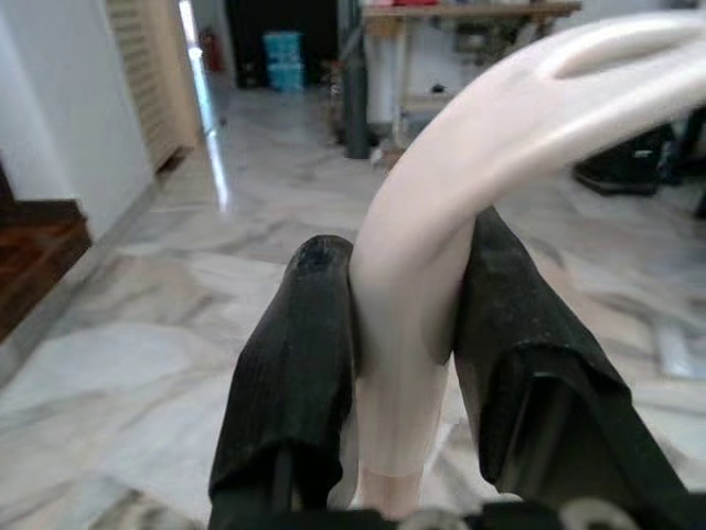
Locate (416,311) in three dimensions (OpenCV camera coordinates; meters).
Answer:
(0.010, 0.009, 0.073)

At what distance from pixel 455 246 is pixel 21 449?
117.2 centimetres

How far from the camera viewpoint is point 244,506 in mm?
81

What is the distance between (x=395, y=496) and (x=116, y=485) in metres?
0.954

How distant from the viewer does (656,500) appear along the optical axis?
76 millimetres

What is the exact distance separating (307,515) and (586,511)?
2.10 inches

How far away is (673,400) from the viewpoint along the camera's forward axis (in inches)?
37.94

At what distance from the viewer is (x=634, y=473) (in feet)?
0.249

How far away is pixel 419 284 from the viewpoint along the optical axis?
0.226 feet

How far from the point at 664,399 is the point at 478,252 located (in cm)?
114.7

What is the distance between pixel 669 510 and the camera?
0.260 feet

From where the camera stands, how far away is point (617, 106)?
80 millimetres

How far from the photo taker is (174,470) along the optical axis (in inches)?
34.31

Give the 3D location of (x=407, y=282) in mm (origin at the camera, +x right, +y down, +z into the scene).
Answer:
(8, 4, 68)

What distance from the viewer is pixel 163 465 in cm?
88.0

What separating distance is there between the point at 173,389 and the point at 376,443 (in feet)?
3.480

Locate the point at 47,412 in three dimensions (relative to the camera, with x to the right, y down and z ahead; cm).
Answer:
(-68.9, 34.3, 98.8)

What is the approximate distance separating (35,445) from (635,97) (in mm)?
1183
